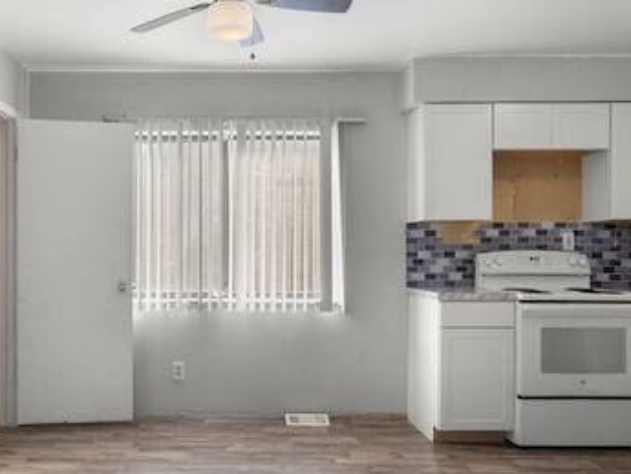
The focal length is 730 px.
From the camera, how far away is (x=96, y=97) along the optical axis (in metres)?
4.95

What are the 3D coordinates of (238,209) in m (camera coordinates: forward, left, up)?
(4.92, 0.53, 0.19)

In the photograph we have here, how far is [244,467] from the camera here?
3825mm

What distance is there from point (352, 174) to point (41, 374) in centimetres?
250

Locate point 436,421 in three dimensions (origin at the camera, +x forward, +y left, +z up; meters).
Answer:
(4.51, -0.72, -1.12)

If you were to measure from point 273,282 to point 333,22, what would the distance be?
177 cm

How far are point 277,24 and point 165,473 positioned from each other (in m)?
2.49

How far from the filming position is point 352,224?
16.9 ft

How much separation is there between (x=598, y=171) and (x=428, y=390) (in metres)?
1.84

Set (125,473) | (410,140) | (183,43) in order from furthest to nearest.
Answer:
(410,140) → (183,43) → (125,473)

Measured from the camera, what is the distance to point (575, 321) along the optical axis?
4.52m

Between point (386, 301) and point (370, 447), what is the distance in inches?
45.8

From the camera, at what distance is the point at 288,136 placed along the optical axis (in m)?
5.02

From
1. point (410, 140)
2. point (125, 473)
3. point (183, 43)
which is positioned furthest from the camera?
point (410, 140)

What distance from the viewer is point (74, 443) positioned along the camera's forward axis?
4.16 meters

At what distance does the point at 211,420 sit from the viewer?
4.89 meters

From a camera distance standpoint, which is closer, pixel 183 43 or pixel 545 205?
pixel 183 43

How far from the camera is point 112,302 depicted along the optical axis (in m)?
4.62

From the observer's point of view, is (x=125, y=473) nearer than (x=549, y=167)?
Yes

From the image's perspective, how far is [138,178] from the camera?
15.9 feet

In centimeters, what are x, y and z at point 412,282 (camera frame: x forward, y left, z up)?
(515, -66, -32)

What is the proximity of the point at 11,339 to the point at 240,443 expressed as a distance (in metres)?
1.64

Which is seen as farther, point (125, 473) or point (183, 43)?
point (183, 43)
